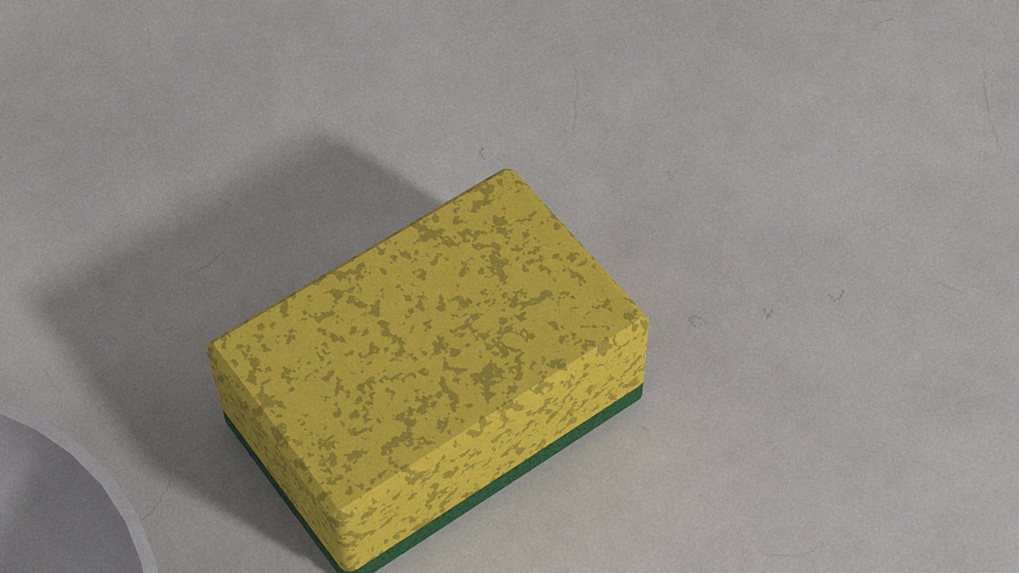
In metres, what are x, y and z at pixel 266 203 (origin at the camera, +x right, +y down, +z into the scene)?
(-0.064, -0.022, 0.514)

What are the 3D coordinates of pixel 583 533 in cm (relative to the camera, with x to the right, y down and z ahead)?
(1.7, 5.8, 46.0)

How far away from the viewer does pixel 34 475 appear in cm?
44.6

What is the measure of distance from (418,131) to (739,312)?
3.98 inches

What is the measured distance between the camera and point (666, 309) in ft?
1.621

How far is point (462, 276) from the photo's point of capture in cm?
45.8

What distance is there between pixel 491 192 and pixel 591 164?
5.6cm

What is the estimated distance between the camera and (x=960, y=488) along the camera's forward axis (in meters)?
0.466

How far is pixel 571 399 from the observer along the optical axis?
454mm

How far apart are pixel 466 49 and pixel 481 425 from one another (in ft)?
0.468

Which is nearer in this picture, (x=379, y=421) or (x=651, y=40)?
(x=379, y=421)

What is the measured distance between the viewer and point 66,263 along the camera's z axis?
19.83 inches

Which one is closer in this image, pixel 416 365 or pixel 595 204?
pixel 416 365

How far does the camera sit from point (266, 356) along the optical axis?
17.56 inches

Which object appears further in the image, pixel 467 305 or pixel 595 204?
pixel 595 204

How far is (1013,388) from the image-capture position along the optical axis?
480 mm

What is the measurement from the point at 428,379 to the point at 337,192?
90 mm
